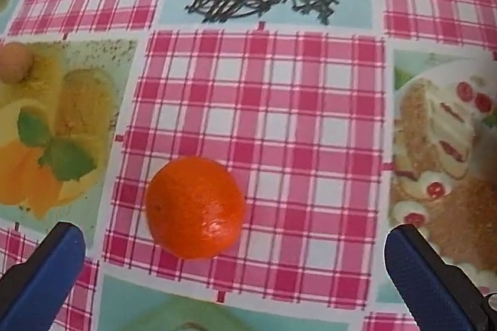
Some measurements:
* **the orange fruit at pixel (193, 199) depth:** 12 cm
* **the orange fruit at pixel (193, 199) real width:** 4 cm
